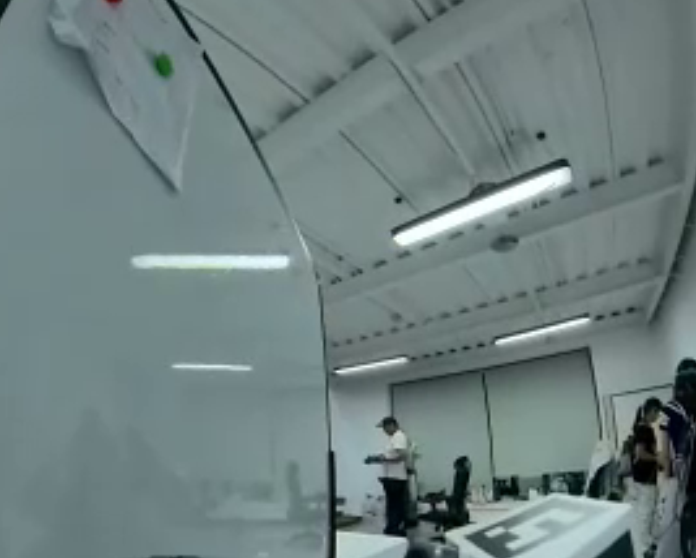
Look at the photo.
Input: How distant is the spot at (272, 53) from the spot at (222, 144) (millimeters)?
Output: 1724 millimeters.
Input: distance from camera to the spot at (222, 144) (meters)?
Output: 0.571 meters.
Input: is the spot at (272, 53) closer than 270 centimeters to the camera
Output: Yes.
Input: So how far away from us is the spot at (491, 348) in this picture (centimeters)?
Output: 508.6 centimeters.
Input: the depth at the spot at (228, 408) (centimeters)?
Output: 41.8 centimeters.
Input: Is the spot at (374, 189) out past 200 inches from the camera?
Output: No.
